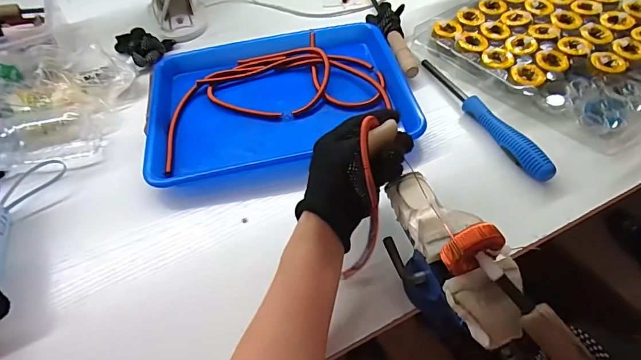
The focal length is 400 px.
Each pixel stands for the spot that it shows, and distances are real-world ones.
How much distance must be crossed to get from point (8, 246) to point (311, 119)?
37.6cm

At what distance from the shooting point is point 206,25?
0.688 metres

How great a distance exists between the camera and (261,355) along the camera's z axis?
0.927 ft

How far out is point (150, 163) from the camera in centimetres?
47.4

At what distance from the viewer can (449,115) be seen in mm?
537

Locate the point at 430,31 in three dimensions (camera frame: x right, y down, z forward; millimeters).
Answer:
(158, -215, 580)

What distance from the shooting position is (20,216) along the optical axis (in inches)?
18.32

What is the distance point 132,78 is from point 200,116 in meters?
0.135

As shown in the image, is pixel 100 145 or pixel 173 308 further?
pixel 100 145

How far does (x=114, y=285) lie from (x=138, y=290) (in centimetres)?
2.7

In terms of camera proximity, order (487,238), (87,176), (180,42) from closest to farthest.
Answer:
1. (487,238)
2. (87,176)
3. (180,42)

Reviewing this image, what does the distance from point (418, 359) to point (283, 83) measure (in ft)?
1.666

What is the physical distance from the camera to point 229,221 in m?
0.446

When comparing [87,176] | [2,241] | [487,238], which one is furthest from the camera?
[87,176]

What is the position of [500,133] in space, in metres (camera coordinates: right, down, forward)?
(0.209, -0.054, 0.466)

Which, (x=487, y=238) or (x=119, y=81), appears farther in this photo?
(x=119, y=81)

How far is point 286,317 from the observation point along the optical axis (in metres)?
0.298

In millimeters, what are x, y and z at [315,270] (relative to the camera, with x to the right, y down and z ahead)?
(-4, 72, 319)

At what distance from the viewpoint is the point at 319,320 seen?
0.311 metres

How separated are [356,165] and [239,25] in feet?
1.517

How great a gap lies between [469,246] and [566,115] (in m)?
0.292

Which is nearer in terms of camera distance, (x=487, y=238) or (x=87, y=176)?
(x=487, y=238)

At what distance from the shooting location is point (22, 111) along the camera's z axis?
1.721ft
